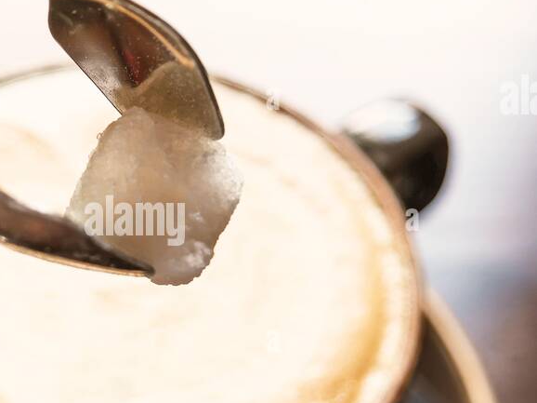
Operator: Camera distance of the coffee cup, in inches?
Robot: 11.1 inches
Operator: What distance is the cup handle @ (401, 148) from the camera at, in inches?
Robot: 12.5 inches
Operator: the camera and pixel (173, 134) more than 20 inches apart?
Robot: nope
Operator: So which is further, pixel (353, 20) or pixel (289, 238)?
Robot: pixel (353, 20)
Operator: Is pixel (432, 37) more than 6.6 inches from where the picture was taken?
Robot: yep
